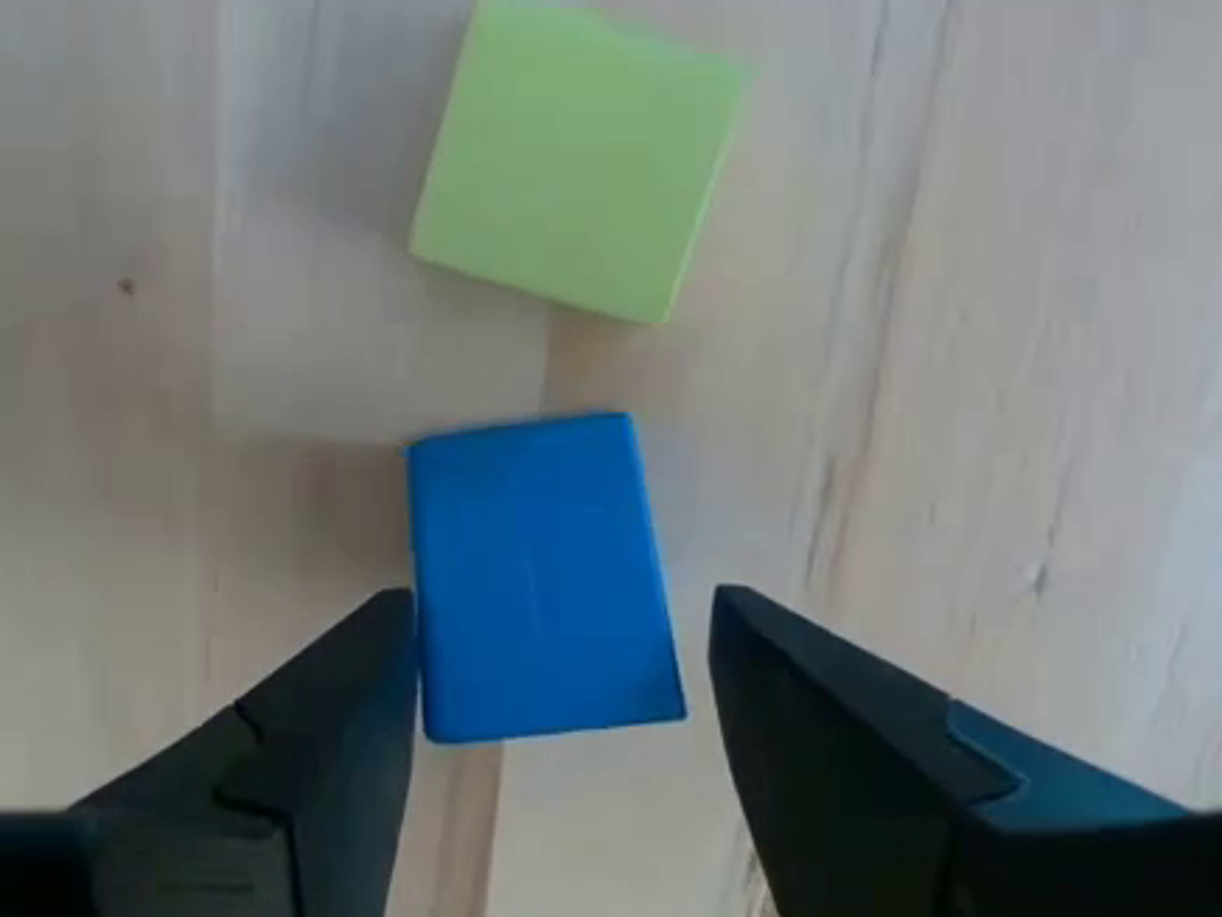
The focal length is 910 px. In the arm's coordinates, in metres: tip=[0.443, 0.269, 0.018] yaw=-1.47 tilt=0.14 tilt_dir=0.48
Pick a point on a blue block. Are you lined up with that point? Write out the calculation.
Blue block: at (536, 573)
Where the gripper would land: (577, 624)
Gap right in the image ≈ -0.005 m
Gap up in the image ≈ 0.007 m
Image right, in the arm's axes = (cos(yaw), sin(yaw)) = (cos(-1.47), sin(-1.47)) = (0.101, -0.995)
Image up, in the arm's axes = (-sin(yaw), cos(yaw)) = (0.995, 0.101)
Move = gap right × image right + gap up × image up = -0.005 × (0.101, -0.995) + 0.007 × (0.995, 0.101) = (0.006, 0.006) m
New position = tip + move = (0.443, 0.269) + (0.006, 0.006) = (0.449, 0.275) m
Length of the move = √(0.006² + 0.006²) = 0.008 m
Lined up (within 0.02 m)? 0.008 < 0.02, so yes
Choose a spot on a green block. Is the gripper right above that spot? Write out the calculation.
Green block: at (581, 158)
Where the gripper would land: (577, 624)
Gap right in the image ≈ -0.001 m
Gap up in the image ≈ 0.053 m
Image right, in the arm's axes = (cos(yaw), sin(yaw)) = (cos(-1.47), sin(-1.47)) = (0.101, -0.995)
Image up, in the arm's axes = (-sin(yaw), cos(yaw)) = (0.995, 0.101)
Move = gap right × image right + gap up × image up = -0.001 × (0.101, -0.995) + 0.053 × (0.995, 0.101) = (0.053, 0.006) m
New position = tip + move = (0.443, 0.269) + (0.053, 0.006) = (0.496, 0.275) m
Length of the move = √(0.053² + 0.006²) = 0.053 m
Lined up (within 0.02 m)? 0.053 ≥ 0.02, so no
